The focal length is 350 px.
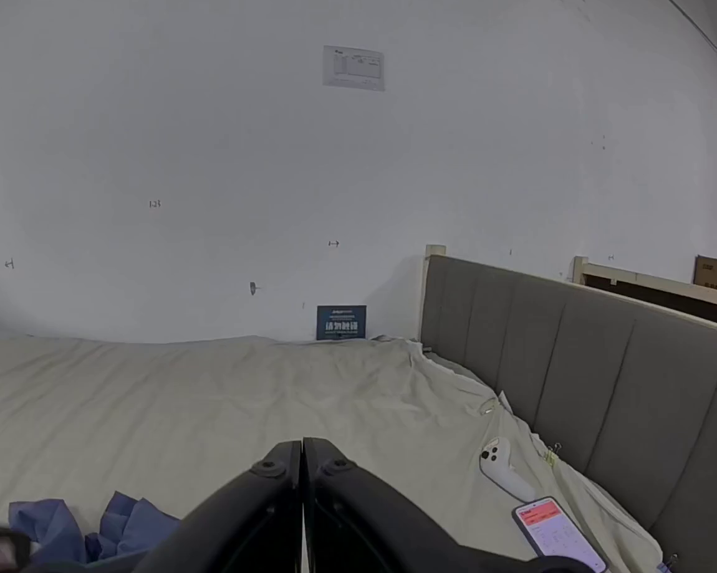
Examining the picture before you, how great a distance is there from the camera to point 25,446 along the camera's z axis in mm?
387

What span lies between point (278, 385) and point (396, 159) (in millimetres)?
856

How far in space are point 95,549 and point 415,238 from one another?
1233mm

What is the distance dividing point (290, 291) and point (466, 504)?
889 millimetres

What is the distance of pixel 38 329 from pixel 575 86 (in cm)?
257.3

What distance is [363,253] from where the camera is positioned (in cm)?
123.0

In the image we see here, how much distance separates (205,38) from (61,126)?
1.982 ft

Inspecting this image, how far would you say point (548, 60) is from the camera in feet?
4.277

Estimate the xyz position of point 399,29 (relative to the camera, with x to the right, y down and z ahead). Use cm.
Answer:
(18.7, -97.2, 112.1)

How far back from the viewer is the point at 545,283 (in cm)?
64.4

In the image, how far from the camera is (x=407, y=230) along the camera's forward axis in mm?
1257

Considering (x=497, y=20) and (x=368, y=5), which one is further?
(x=497, y=20)

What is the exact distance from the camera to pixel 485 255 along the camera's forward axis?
135.7cm

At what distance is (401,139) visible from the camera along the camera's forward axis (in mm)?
1196

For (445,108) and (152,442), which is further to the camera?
(445,108)

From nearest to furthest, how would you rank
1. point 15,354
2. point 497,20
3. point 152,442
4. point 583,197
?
point 152,442, point 15,354, point 497,20, point 583,197

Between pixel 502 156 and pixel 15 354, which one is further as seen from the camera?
pixel 502 156

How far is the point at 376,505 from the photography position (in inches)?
2.72

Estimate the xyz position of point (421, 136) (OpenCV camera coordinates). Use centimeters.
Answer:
(23.9, -54.5, 121.3)

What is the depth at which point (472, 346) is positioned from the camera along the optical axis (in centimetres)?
86.9

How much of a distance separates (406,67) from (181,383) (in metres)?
1.280

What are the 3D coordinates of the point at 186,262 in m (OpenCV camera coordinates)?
(-0.565, -0.081, 1.074)

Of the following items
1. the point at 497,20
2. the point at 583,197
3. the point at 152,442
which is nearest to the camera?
the point at 152,442
